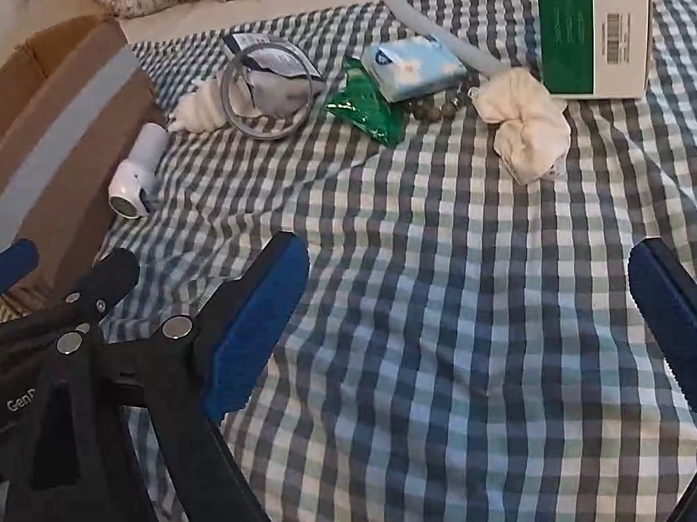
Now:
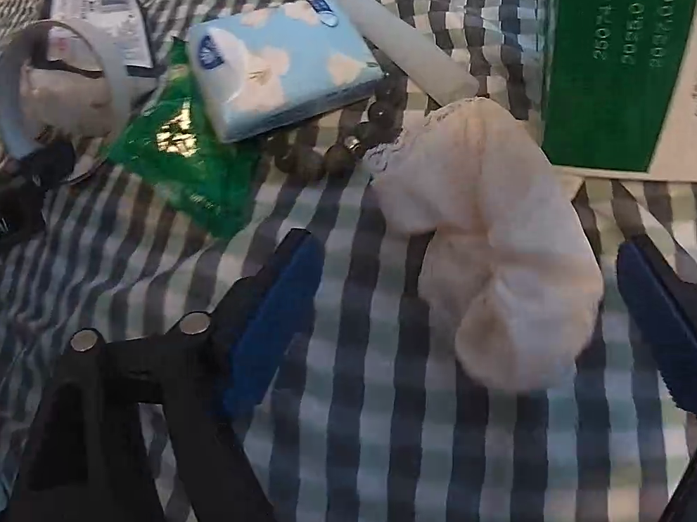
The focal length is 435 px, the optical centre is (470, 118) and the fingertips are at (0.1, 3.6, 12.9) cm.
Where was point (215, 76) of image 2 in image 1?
[387, 69]
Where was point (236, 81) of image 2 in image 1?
[399, 71]
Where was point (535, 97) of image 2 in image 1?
[542, 74]
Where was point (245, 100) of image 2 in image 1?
[404, 79]
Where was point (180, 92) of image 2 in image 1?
[360, 80]
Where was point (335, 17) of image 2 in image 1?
[438, 44]
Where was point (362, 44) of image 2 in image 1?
[454, 57]
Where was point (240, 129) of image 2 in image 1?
[401, 93]
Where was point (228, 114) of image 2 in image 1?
[397, 85]
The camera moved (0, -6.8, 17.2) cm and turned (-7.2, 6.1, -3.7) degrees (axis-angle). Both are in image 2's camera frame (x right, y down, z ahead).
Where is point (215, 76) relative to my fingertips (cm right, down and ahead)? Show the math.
Same point in image 1: (387, 69)
Lens distortion: too large to triangulate
Depth by eye ≈ 13.7 cm
Right of the camera ≈ -9.2 cm
Down from the camera ≈ -1.5 cm
From the fingertips = (right, down, depth) - fingertips = (-9.2, -1.5, 13.7) - (0.1, 3.6, 12.9) = (-9.3, -5.1, 0.8) cm
Between the fingers? no
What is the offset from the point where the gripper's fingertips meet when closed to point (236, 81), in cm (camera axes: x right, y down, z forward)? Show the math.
Same point in image 1: (399, 71)
Lens distortion: too large to triangulate
Depth by eye ≈ 14.0 cm
Right of the camera ≈ -8.4 cm
Down from the camera ≈ -1.3 cm
From the fingertips = (right, down, depth) - fingertips = (-8.4, -1.3, 14.0) - (0.1, 3.6, 12.9) = (-8.5, -4.9, 1.1) cm
Between the fingers? no
